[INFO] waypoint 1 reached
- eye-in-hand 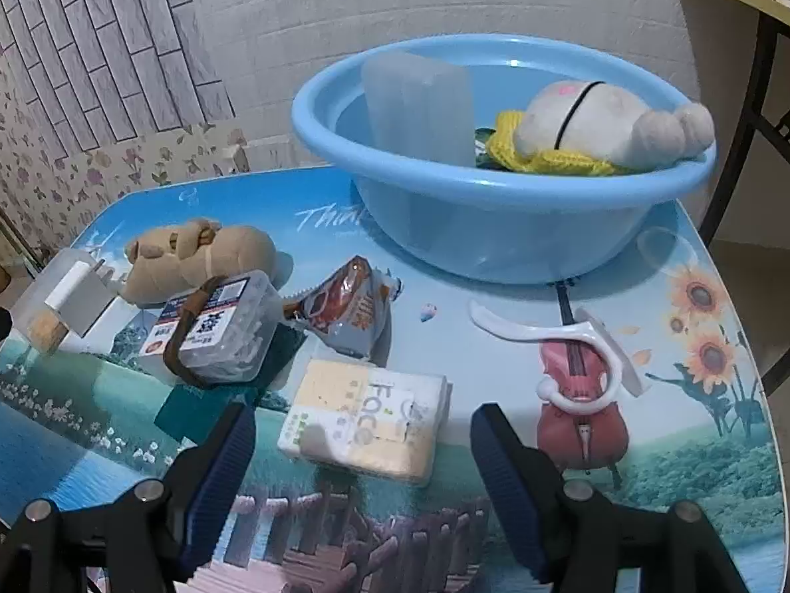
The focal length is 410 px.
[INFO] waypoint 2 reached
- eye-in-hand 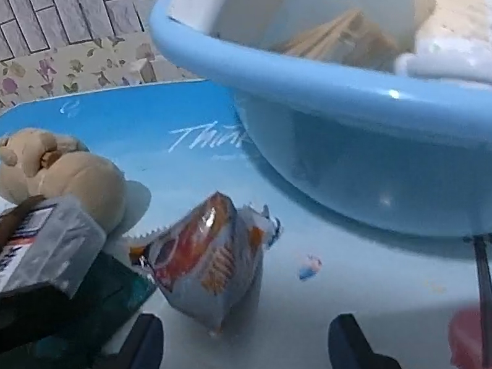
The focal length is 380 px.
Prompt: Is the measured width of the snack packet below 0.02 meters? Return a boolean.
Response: False

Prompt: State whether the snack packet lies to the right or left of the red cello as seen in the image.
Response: left

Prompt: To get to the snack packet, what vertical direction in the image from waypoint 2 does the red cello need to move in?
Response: up

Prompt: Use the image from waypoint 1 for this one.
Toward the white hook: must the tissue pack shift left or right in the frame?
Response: right

